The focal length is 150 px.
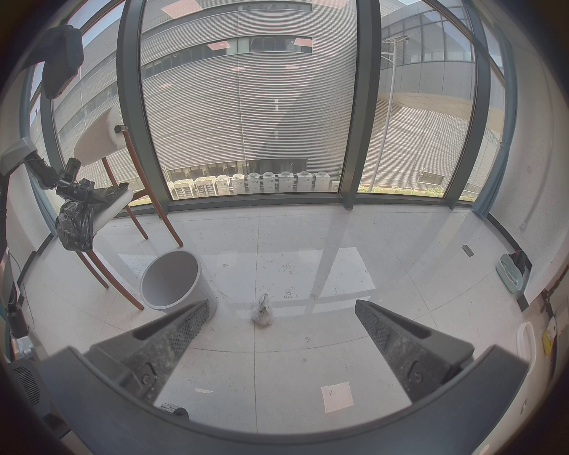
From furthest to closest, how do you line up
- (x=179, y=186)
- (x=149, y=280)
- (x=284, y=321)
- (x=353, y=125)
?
(x=179, y=186) > (x=353, y=125) > (x=284, y=321) > (x=149, y=280)

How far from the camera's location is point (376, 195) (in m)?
1.07

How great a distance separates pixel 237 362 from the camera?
408 millimetres

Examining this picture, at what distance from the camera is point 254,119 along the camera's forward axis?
0.77m

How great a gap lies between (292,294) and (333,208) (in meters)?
0.67

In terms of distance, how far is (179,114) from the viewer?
0.68 m

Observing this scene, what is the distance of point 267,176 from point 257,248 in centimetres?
51.7

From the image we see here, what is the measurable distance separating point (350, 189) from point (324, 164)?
0.25 m

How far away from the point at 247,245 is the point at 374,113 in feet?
3.33

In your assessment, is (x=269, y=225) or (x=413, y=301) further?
(x=269, y=225)

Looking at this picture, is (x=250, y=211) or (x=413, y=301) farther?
(x=250, y=211)

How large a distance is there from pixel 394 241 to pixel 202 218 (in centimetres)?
126.7

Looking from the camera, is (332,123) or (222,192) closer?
(332,123)

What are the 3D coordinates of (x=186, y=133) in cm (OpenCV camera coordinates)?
(-59.6, -59.2, 76.0)

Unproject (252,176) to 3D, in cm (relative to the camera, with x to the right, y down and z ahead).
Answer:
(-20.2, -36.2, 101.1)

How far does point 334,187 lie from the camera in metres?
1.09

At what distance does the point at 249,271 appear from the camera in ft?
2.31

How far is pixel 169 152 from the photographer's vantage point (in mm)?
819

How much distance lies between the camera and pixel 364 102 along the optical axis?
0.61 m

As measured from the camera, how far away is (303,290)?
2.015 feet

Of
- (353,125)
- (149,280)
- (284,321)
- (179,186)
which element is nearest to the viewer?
(149,280)

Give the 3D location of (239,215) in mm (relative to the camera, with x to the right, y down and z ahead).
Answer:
(-295, -88, 1026)

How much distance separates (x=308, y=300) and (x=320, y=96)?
106.6 cm
